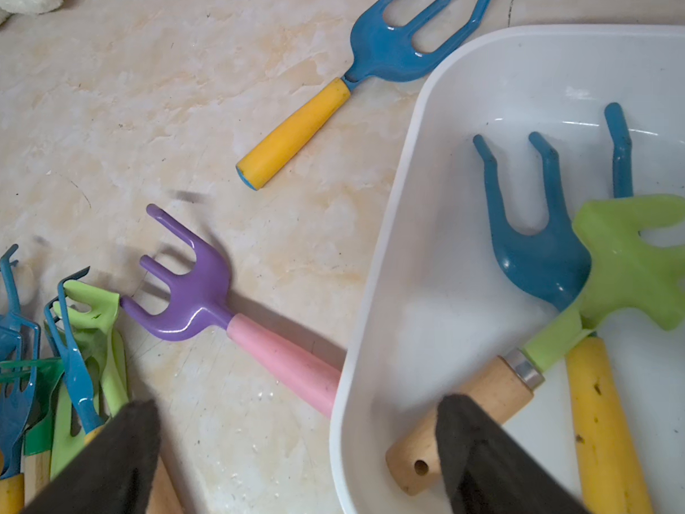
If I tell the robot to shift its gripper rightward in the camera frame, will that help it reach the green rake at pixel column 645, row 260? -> yes
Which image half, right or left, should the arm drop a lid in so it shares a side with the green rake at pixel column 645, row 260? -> right
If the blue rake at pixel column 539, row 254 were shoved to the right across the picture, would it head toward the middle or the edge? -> the edge
